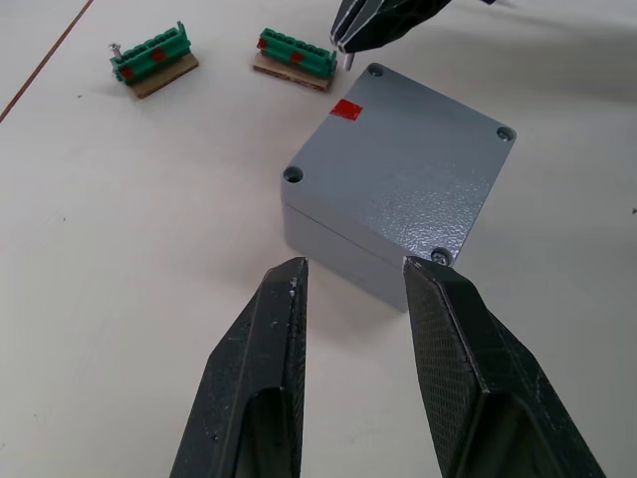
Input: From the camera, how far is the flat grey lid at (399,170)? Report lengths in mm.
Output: 155 mm
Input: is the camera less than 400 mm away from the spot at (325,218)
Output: yes
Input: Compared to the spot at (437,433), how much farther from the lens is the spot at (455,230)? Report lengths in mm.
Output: 71 mm
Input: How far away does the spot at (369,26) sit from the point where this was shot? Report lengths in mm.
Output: 164 mm
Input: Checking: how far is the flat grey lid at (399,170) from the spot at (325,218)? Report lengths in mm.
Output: 34 mm
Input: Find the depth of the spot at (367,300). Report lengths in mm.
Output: 191 mm
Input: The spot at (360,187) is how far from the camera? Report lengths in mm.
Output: 150 mm
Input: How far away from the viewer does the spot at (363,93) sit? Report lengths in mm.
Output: 171 mm
